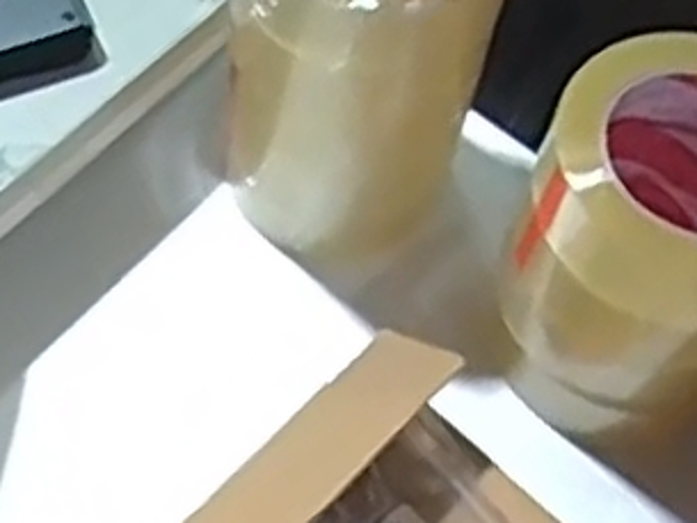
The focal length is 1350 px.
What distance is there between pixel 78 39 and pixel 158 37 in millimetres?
38

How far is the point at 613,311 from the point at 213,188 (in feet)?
0.75

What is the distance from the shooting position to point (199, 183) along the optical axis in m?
0.69

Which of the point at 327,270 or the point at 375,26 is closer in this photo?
the point at 375,26

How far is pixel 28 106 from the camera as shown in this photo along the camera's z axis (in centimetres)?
59.0

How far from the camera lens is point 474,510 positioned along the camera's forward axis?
2.004 feet

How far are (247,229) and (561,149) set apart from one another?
0.20 meters

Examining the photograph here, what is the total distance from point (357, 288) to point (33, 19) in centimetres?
20.9

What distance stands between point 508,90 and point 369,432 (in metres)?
0.45

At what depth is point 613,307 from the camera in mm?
550

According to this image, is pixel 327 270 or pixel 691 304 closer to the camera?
pixel 691 304

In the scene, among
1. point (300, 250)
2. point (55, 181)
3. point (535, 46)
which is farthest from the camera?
point (535, 46)

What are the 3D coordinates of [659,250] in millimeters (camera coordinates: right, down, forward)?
(118, -5, 528)

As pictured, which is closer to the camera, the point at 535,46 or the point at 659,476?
the point at 659,476

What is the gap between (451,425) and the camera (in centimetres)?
63.5

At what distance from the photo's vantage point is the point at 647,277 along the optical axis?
0.54 meters

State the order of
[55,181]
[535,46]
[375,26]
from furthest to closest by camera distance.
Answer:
[535,46], [55,181], [375,26]

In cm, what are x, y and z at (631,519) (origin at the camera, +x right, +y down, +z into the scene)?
(12.7, 11.6, 63.1)

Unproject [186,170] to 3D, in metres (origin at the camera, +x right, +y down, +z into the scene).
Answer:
(-0.083, -0.047, 0.688)

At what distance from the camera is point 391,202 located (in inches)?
25.91

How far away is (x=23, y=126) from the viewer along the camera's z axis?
1.919 ft

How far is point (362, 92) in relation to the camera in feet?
1.82
